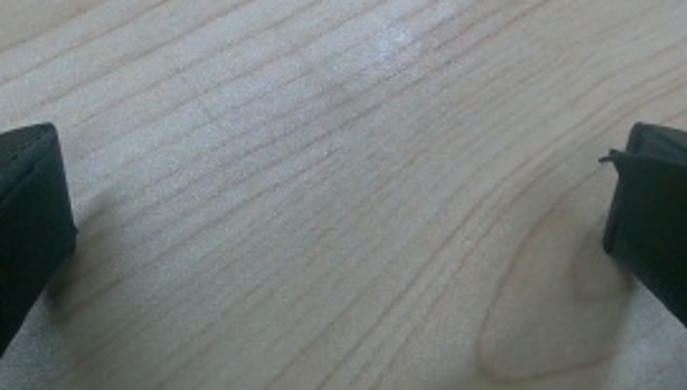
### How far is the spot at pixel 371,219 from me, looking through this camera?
Along the camera's viewing axis, the spot at pixel 371,219 is 10.2 centimeters out.

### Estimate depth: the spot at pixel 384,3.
Relative to the camera, the spot at pixel 384,3 sits at a depth of 11.6 centimeters.

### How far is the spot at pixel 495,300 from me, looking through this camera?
The distance between the lens and the spot at pixel 495,300 is 10.0 centimeters.

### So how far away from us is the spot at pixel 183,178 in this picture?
The spot at pixel 183,178 lies at roughly 10.1 centimeters from the camera.

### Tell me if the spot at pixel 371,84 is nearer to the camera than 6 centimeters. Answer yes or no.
no

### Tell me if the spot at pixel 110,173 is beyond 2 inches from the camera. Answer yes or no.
yes

